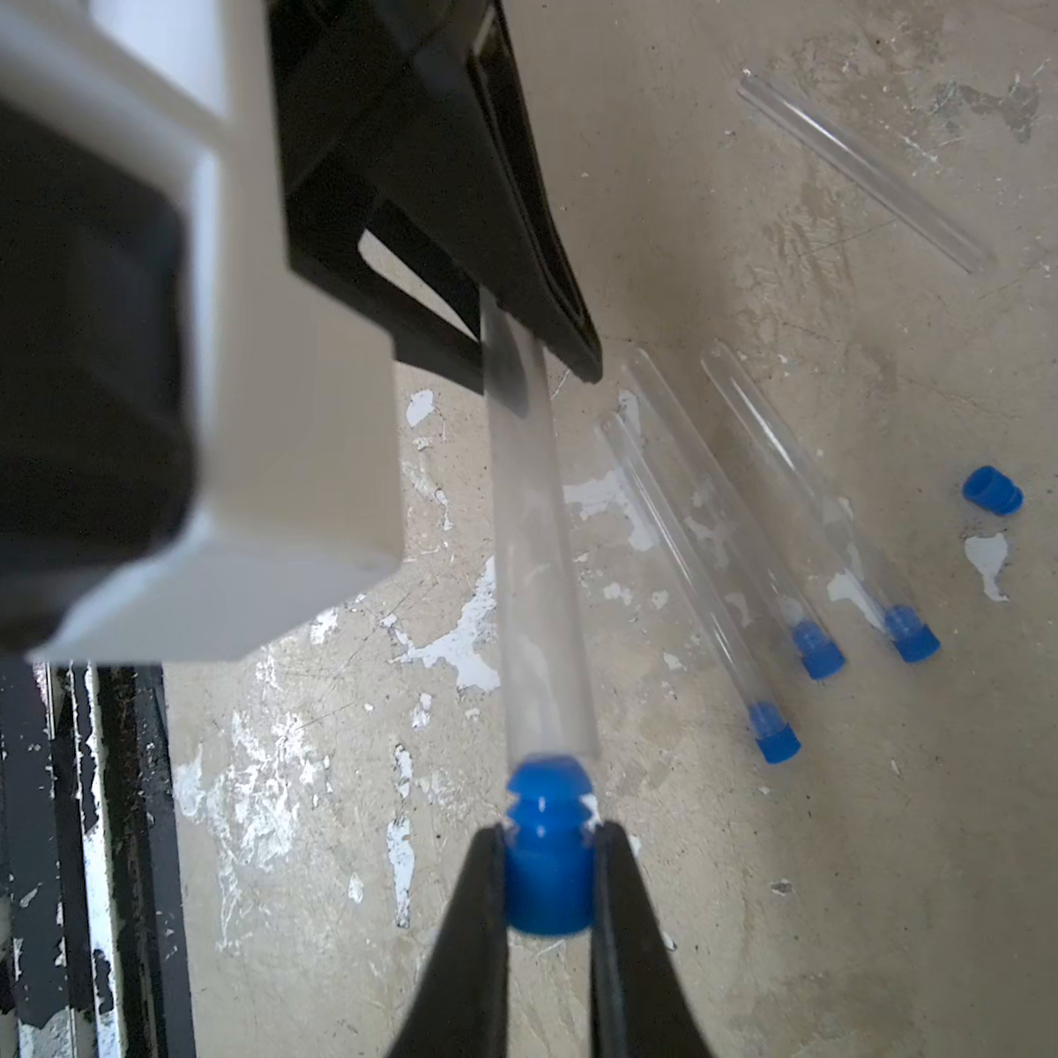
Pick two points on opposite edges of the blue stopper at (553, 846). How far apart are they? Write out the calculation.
Physical size ≈ 1.2 cm
Opposite edges: (506, 846), (589, 846)
Size in pixels = 589 − 506 = 83 px
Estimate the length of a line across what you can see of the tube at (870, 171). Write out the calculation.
Physical size ≈ 15.5 cm
Opposite edges: (742, 72), (991, 265)
Size in pixels = √((991 − 742)² + (265 − 72)²) = 315 px
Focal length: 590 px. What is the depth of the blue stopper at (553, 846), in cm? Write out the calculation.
Depth = focal length × physical size / size in pixels = 590 × 1.2 / 83 = 8.5 cm
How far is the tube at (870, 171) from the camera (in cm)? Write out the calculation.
Depth = focal length × physical size / size in pixels = 590 × 15.5 / 315 = 29.0 cm
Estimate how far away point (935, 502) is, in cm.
28.1
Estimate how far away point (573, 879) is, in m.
0.084
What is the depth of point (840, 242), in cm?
29.6
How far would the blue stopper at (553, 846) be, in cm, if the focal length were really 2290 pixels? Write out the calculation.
Depth = focal length × physical size / size in pixels = 2290 × 1.2 / 83 = 33.1 cm
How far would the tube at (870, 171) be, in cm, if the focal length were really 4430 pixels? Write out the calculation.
Depth = focal length × physical size / size in pixels = 4430 × 15.5 / 315 = 218.0 cm
